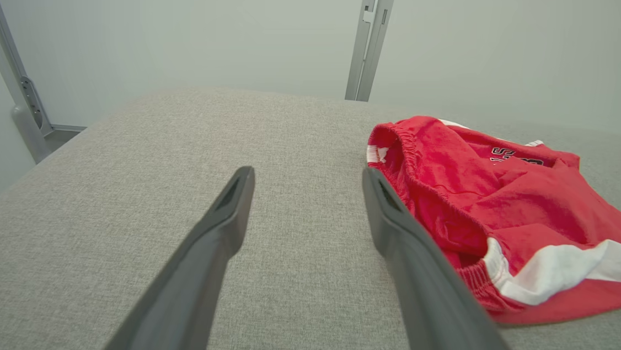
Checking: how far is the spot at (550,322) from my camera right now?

19.8 centimetres

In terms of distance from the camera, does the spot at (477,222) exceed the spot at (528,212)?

No

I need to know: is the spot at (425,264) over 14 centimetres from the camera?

No

